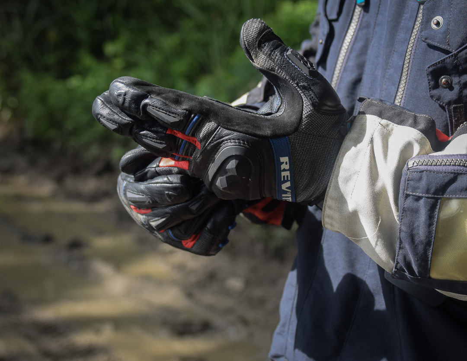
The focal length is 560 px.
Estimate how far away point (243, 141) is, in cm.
45.4
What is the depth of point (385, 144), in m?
0.439
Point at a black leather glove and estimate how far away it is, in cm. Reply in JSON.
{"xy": [237, 133], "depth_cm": 45.5}
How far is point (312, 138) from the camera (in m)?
0.461
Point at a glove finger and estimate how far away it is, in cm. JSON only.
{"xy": [180, 212], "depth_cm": 52.6}
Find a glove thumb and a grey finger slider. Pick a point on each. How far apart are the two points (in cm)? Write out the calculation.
Glove thumb: at (286, 70), depth ≈ 46.0 cm
Grey finger slider: at (163, 116), depth ≈ 45.0 cm
Gap in the image plane ≈ 10.7 cm
Depth gap = 46.0 - 45.0 = 1.0 cm
Straight-line distance = sqrt(gap in the image plane^2 + depth gap^2) = sqrt(10.7^2 + 1.0^2) = 10.7 cm
